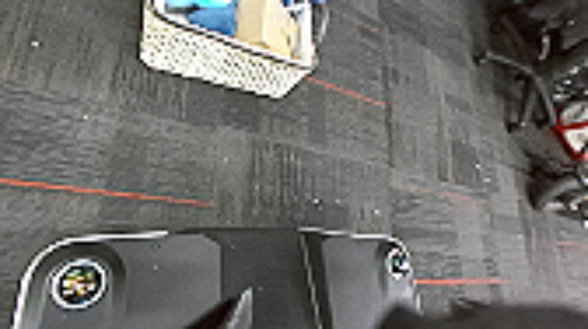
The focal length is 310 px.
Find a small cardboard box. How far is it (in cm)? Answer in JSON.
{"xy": [267, 26], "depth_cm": 70.5}
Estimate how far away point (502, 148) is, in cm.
158.3
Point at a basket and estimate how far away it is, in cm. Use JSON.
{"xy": [190, 50], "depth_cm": 69.4}
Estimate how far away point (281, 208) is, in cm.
85.9
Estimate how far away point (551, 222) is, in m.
1.683
